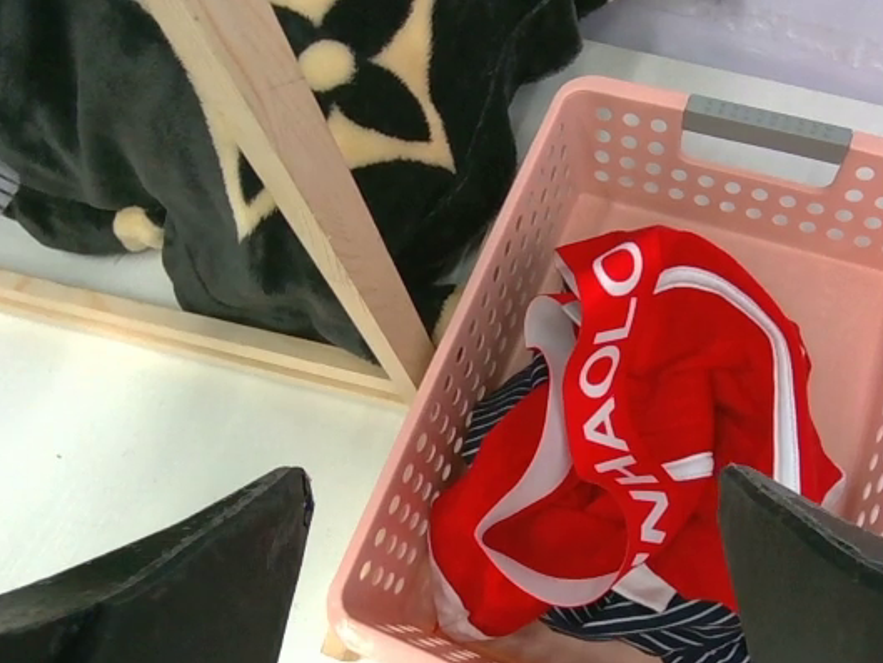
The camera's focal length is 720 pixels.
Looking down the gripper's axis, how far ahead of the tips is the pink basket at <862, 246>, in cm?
The pink basket at <862, 246>: 22.7 centimetres.

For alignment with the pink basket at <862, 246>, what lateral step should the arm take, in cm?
About 18.7 centimetres to the right, I think.

